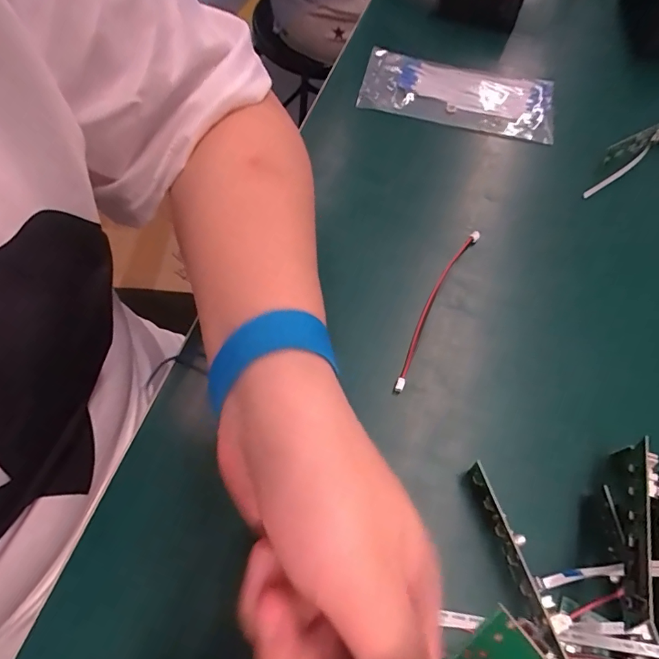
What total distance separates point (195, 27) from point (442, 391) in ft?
0.754

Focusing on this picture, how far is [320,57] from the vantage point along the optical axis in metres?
0.858

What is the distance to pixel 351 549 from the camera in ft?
0.416

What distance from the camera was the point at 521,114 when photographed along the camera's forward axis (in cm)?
36.4

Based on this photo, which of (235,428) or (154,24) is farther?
(154,24)

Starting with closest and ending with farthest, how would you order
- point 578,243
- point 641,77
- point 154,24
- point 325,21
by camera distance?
1. point 154,24
2. point 578,243
3. point 641,77
4. point 325,21

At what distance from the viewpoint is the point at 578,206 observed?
0.323 m

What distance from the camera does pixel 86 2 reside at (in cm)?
17.0

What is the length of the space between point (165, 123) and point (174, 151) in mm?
16

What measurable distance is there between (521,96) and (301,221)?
26.7 centimetres

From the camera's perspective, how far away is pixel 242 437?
0.152 metres

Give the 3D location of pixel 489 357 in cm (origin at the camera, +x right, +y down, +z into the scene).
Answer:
(9.9, 1.7, 27.7)

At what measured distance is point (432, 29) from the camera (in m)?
0.476

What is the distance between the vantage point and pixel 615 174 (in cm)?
32.2

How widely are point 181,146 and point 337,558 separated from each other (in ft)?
0.692

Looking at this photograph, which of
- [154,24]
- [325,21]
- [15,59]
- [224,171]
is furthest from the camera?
[325,21]

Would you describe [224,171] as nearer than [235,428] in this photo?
No

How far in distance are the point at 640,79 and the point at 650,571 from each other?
435 millimetres

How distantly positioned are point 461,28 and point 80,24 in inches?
16.49

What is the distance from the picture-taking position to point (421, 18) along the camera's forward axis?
0.492 metres

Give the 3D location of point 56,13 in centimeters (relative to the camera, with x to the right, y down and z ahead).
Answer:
(-10.0, -11.6, 16.3)

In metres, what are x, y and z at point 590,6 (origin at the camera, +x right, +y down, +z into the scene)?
(0.281, -0.347, 0.481)

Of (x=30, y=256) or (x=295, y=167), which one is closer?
(x=30, y=256)
